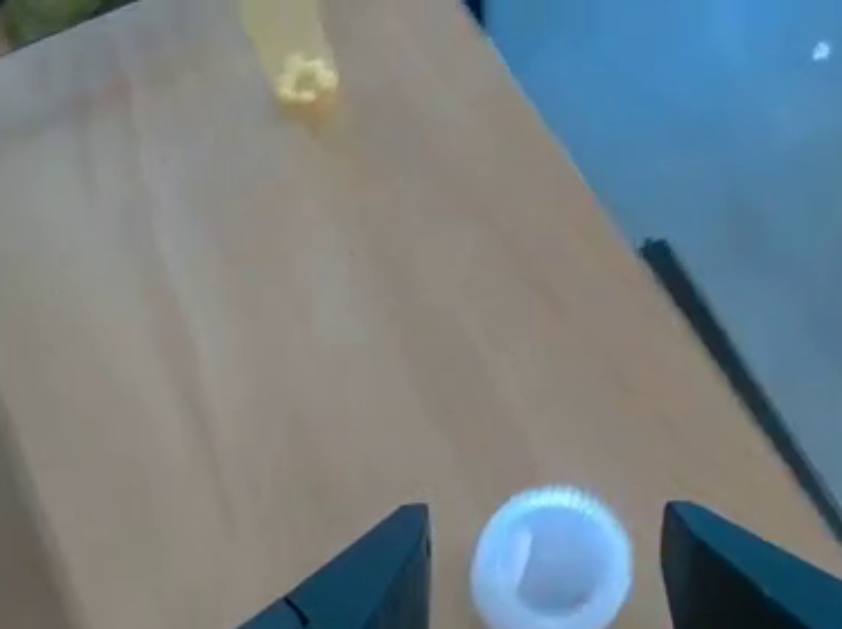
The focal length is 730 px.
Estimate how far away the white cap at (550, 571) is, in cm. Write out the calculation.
Real size ≈ 3.2 cm
Opposite edges: (495, 516), (605, 626)
Size in pixels = √((605 − 495)² + (626 − 516)²) = 156 px
Depth = focal length × real size / size in pixels = 730 × 3.2 / 156 = 15.0 cm
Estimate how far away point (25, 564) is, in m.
0.347
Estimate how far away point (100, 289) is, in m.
0.231
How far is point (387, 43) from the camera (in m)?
0.260
